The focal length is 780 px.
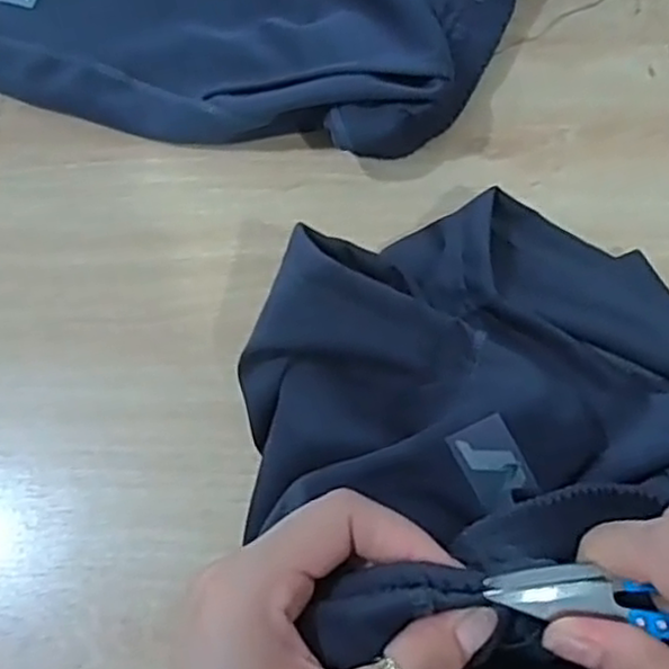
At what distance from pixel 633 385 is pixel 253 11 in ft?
0.994

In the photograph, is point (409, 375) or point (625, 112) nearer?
point (409, 375)

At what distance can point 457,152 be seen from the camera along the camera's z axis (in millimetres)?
448

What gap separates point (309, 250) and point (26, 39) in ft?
0.826

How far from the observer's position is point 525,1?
0.482m

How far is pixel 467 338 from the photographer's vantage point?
1.259 ft

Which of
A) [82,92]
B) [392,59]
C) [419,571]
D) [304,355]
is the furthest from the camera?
[82,92]

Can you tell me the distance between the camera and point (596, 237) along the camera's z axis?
431 mm

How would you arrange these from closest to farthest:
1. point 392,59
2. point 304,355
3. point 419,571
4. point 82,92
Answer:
point 419,571, point 304,355, point 392,59, point 82,92

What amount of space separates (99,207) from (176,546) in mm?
191

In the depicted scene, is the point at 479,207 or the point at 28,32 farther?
the point at 28,32

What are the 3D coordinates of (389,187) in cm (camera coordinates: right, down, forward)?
(3.1, -8.6, 44.4)

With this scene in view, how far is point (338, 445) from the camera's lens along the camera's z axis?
1.195 feet

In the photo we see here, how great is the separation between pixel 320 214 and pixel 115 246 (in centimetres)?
11.7

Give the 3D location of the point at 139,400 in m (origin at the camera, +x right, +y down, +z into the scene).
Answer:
(-0.101, 0.033, 0.401)

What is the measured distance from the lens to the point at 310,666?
0.731 feet

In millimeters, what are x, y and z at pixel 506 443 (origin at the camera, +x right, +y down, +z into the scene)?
(75, 47, 349)

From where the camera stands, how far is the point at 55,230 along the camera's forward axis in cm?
43.0

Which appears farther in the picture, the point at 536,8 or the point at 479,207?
the point at 536,8

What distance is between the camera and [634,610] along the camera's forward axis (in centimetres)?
23.8

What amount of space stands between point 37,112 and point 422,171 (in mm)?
235

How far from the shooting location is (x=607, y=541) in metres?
0.237

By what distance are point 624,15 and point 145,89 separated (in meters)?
0.303
